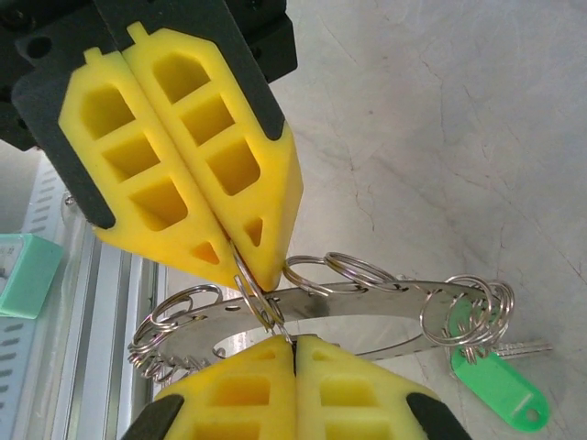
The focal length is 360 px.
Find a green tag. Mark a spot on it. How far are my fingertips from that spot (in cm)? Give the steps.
Where the fingertips would meet: at (295, 357), depth ≈ 9.3 cm
Green tag: at (518, 402), depth ≈ 15.8 cm
Forward = object depth - fingertip depth = 15.8 - 9.3 = 6.5 cm
Right of the fingertips ≈ 10.0 cm
Down from the fingertips ≈ 4.5 cm
Distance = sqrt(forward^2 + right^2 + down^2) = sqrt(6.5^2 + 10.0^2 + 4.5^2) = 12.7 cm
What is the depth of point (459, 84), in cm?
27.3
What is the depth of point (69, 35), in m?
0.09
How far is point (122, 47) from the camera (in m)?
0.08
